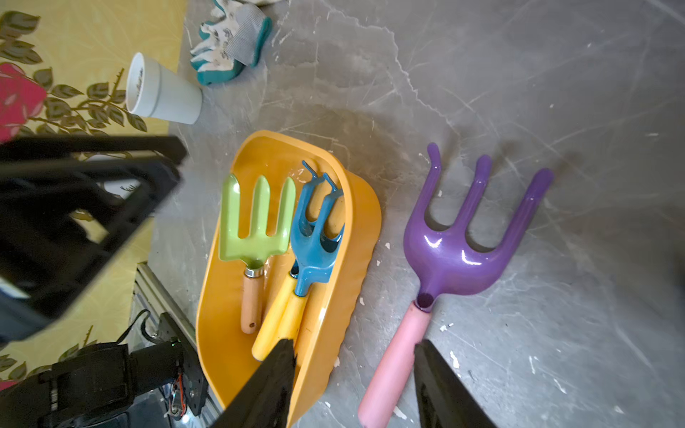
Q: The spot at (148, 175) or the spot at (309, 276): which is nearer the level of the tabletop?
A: the spot at (309, 276)
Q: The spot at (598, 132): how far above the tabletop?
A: 0.000 metres
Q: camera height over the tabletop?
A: 0.196 metres
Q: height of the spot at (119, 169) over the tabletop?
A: 0.167 metres
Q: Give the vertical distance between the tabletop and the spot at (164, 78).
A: 0.064 metres
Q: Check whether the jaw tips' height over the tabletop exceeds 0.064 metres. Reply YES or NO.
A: YES
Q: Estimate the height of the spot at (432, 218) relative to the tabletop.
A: 0.000 metres
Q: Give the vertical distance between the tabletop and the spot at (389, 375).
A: 0.020 metres
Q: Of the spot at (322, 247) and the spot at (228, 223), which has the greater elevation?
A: the spot at (228, 223)
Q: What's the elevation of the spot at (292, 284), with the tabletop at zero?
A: 0.023 metres
